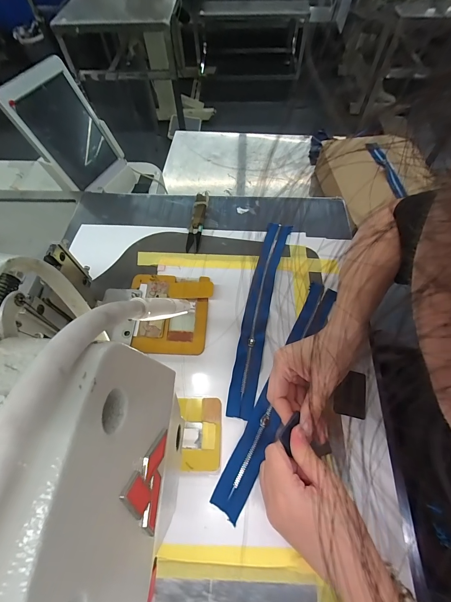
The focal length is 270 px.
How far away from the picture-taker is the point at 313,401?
0.267 m

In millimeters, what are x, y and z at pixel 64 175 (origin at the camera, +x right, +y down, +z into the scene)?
(-316, -247, 533)

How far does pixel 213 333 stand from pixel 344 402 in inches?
6.89

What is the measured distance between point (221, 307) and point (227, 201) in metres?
0.202

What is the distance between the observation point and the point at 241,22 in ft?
6.646

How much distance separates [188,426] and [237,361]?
91mm

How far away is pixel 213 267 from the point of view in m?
0.399

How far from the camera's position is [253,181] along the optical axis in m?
0.884

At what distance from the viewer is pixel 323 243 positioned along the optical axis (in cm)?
42.1

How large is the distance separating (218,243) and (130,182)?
377mm

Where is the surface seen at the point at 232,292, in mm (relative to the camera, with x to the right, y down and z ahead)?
(10, -12, 382)

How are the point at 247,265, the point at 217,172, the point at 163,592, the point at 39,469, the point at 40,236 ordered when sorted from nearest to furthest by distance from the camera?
1. the point at 39,469
2. the point at 163,592
3. the point at 247,265
4. the point at 40,236
5. the point at 217,172

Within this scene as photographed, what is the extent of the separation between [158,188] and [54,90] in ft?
0.826

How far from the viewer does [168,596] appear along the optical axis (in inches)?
9.40

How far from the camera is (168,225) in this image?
444mm

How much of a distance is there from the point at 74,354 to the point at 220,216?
41.0cm

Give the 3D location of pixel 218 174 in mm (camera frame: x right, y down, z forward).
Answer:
(-23, -416, 893)

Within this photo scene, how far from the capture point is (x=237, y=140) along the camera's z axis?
972 millimetres

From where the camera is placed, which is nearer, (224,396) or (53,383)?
(53,383)

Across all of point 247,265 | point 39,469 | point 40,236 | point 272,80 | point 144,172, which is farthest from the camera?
point 272,80

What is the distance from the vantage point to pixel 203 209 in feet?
1.445

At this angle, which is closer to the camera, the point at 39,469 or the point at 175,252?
the point at 39,469

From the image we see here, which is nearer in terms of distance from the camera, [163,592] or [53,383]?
[53,383]
